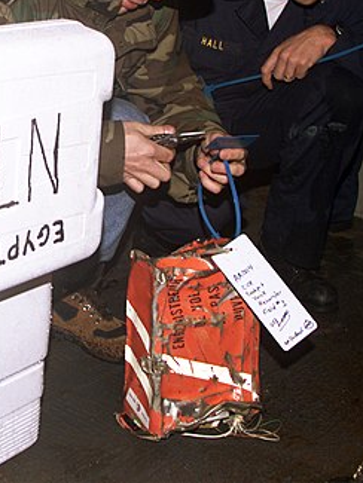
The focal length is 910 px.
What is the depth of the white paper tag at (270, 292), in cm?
179.8
